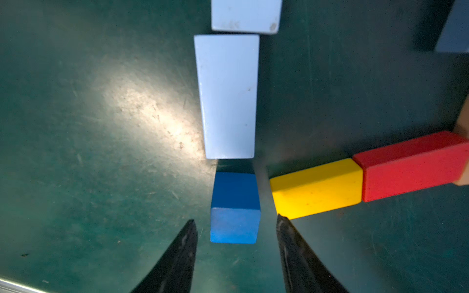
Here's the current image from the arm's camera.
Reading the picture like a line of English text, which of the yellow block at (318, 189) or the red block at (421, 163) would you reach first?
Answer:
the yellow block
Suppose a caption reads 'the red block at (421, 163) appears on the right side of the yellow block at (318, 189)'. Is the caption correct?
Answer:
yes
